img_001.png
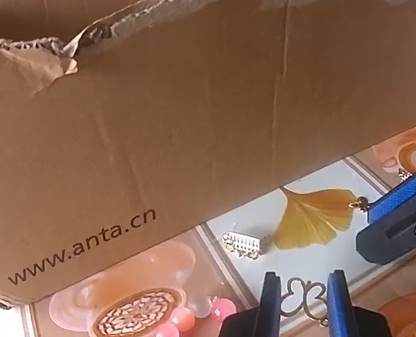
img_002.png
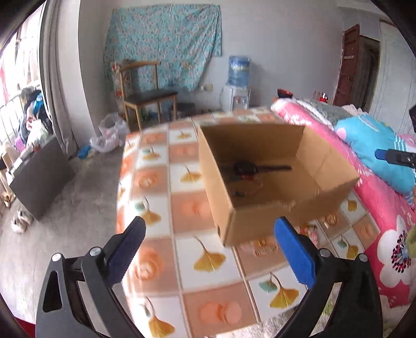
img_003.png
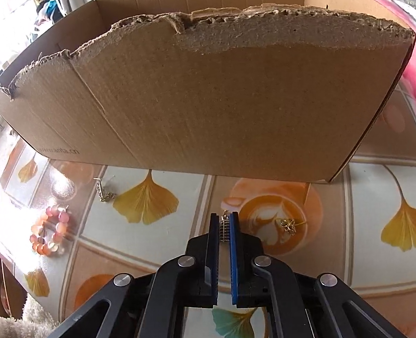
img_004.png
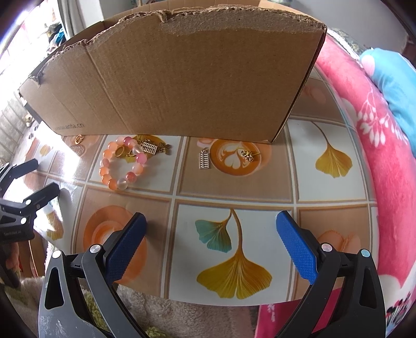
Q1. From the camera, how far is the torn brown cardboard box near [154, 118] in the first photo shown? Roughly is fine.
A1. approx. 14 cm

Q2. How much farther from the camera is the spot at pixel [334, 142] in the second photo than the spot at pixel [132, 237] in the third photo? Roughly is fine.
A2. 32 cm

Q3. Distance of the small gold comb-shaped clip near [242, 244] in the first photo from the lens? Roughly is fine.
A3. approx. 17 cm

